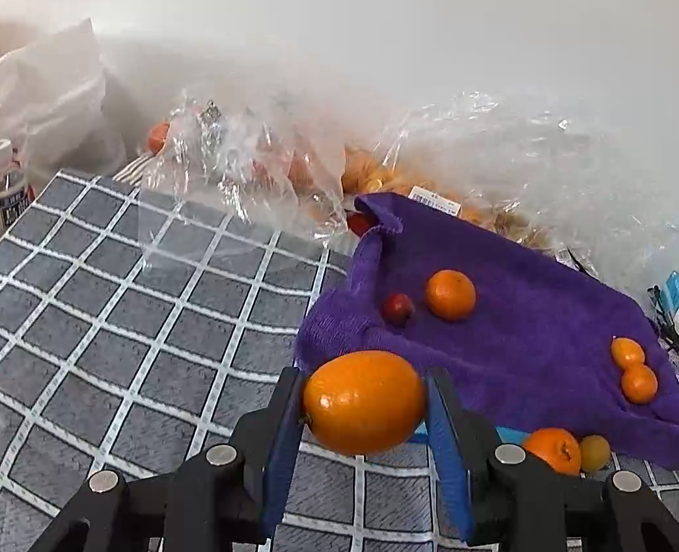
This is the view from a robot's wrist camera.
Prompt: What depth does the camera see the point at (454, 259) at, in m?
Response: approx. 0.38 m

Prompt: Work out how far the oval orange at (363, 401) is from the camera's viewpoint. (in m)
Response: approx. 0.10 m

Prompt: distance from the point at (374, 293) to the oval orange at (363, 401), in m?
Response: approx. 0.16 m

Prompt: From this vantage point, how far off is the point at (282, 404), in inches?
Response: approx. 4 in

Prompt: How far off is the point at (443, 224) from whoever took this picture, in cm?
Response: approx. 38 cm

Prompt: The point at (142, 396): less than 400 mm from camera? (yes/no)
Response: yes

